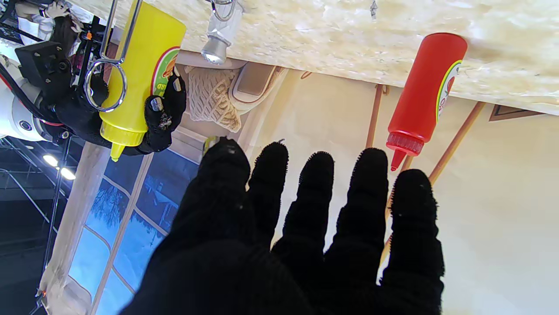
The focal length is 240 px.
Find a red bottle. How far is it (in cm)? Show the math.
Position in the image: (422, 96)
Edge pixels: (394, 170), (449, 33)
Size in the image = √((449 - 394)² + (170 - 33)²) = 148 px
True size ≈ 15.8 cm
Distance from the camera = focal length × true size / size in the image = 240 × 15.8 / 148 = 25.6 cm
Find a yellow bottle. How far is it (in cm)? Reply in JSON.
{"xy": [139, 74], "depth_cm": 21.8}
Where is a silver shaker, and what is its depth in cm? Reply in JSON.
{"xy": [220, 33], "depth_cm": 33.9}
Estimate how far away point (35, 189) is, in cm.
266.1
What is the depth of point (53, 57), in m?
0.254
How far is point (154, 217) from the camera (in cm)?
66.3
